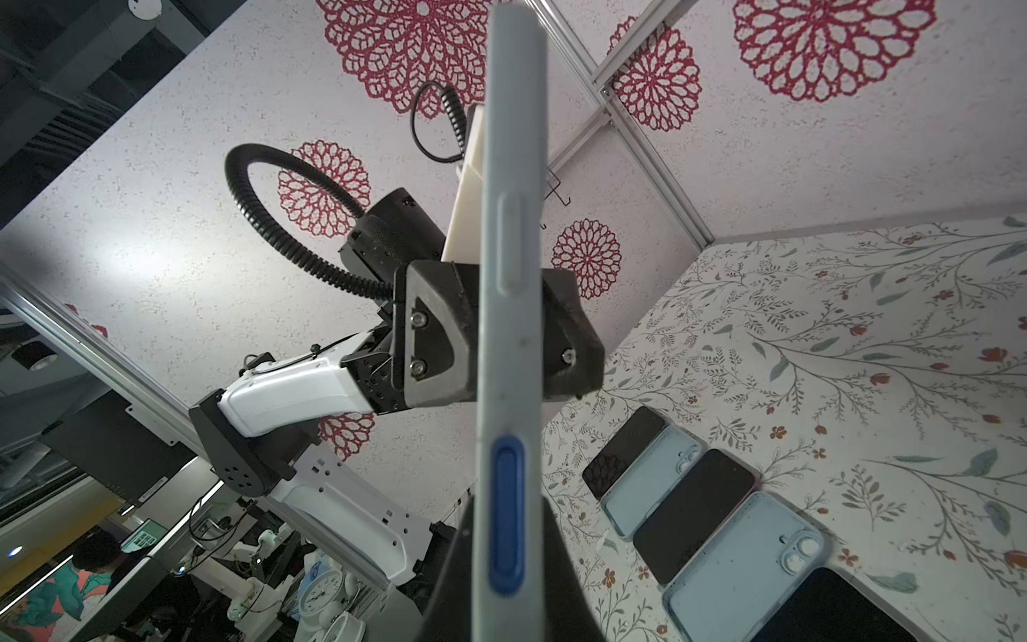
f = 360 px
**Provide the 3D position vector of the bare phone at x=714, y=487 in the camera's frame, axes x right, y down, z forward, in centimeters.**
(22.7, 18.3, 39.9)

